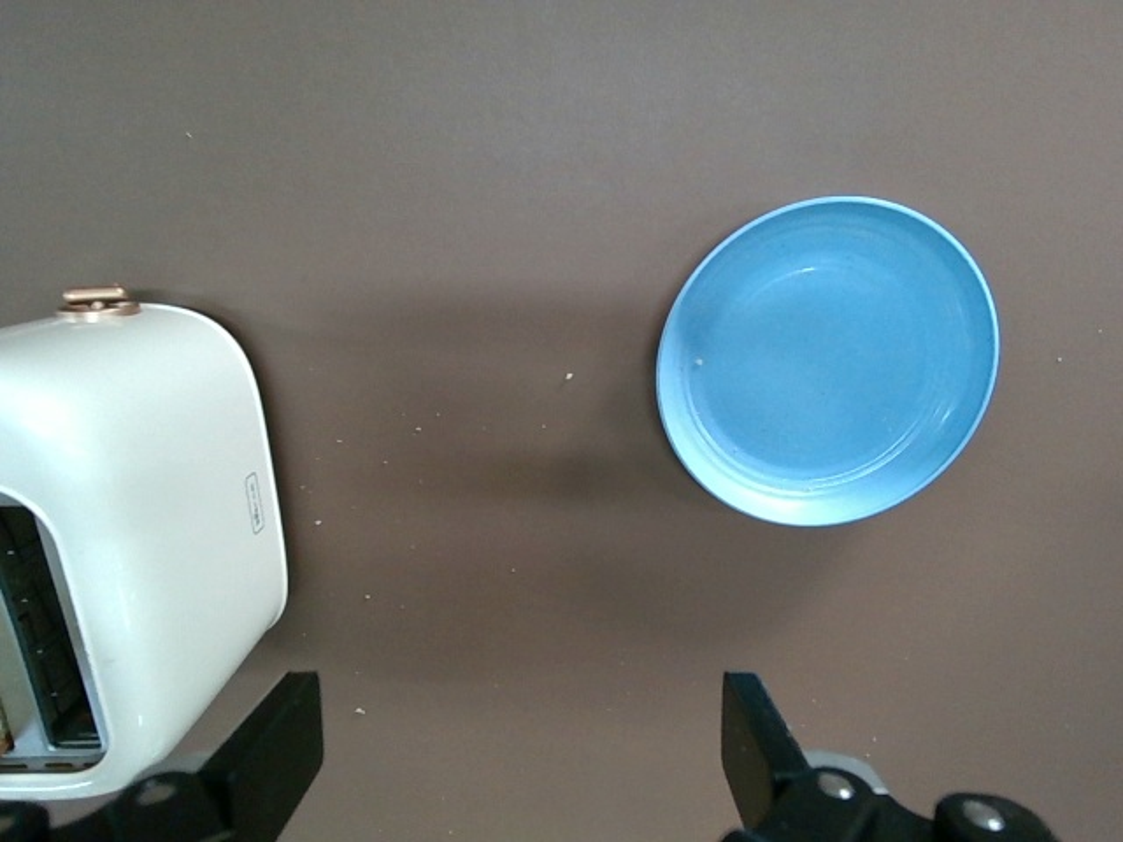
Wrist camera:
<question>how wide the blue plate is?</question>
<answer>19.7 centimeters</answer>
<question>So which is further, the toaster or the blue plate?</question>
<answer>The blue plate</answer>
